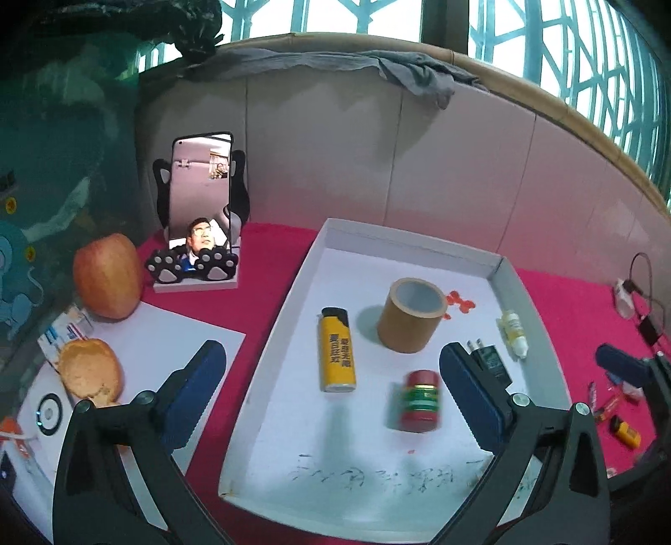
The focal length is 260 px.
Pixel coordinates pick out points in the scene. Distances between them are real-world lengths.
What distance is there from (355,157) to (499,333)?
0.892 feet

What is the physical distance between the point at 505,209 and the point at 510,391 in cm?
25.8

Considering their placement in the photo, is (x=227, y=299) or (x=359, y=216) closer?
(x=227, y=299)

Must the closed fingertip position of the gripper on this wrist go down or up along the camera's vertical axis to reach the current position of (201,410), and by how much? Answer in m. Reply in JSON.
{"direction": "down", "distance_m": 0.017}

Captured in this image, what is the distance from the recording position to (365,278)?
0.961 feet

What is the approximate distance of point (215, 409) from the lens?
15.8 cm

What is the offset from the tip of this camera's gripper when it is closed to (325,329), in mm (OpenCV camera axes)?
(-5, 11, 84)

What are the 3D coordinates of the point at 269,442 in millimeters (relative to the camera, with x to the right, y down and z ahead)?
(-43, 113, 144)

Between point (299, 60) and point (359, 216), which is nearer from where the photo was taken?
point (299, 60)

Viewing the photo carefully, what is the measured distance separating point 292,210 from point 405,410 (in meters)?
0.293

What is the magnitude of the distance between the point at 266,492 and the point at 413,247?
301mm

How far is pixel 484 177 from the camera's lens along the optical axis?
0.954 feet

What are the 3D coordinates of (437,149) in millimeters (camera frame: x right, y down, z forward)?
(134, -160, 281)

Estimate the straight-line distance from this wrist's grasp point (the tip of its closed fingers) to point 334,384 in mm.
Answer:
63

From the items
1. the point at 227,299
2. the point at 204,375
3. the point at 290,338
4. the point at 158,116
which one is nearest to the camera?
the point at 204,375

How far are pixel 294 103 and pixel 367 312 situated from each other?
26.3cm

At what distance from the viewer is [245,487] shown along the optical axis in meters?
0.115

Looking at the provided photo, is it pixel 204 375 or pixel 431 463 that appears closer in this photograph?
pixel 204 375

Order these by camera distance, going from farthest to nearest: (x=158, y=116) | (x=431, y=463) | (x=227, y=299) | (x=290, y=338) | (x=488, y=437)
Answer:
(x=158, y=116) > (x=227, y=299) > (x=290, y=338) > (x=431, y=463) > (x=488, y=437)

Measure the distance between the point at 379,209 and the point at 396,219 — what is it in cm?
2.8

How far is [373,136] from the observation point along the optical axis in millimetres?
284

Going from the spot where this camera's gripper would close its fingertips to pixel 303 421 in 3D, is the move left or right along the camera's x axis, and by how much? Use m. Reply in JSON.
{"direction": "left", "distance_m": 0.020}

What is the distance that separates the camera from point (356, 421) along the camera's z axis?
0.164 metres

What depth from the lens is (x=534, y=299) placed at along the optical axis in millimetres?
294

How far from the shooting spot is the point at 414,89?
229mm

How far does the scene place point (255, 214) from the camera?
364 millimetres

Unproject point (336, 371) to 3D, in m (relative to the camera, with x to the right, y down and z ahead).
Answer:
(0.004, 0.071, 0.183)
